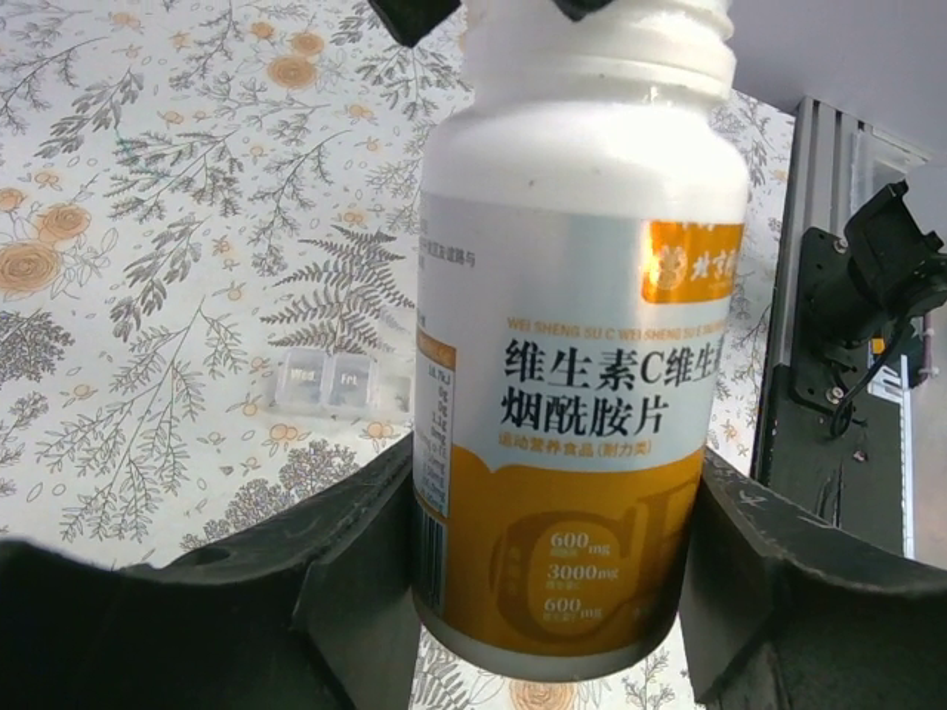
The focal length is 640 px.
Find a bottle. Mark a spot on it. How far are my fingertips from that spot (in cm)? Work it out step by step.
Where the fingertips would meet: pixel (551, 442), depth ≈ 14.9 cm
Bottle: pixel (586, 181), depth ≈ 7.7 cm
Forward = object depth - fingertip depth = 7.7 - 14.9 = -7.2 cm
Right of the fingertips ≈ 0.5 cm
Down from the fingertips ≈ -4.1 cm
Distance = √(forward² + right² + down²) = √((-7.2)² + 0.5² + (-4.1)²) = 8.3 cm
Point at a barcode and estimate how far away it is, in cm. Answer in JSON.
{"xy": [434, 553], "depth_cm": 10.4}
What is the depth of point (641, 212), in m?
0.079
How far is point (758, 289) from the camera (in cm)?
58.1
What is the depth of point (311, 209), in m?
0.492
